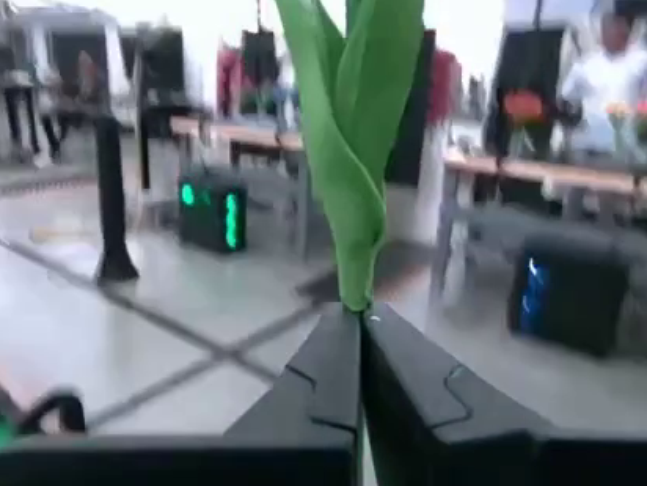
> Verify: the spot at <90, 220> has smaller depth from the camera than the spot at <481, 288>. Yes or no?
No
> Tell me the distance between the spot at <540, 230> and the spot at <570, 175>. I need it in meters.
Approximately 0.33 m
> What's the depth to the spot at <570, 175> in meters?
Approximately 2.55 m
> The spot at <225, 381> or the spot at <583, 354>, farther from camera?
The spot at <583, 354>
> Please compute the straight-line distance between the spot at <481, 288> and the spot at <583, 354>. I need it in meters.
Approximately 0.78 m
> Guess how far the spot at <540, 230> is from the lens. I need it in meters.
Approximately 2.74 m
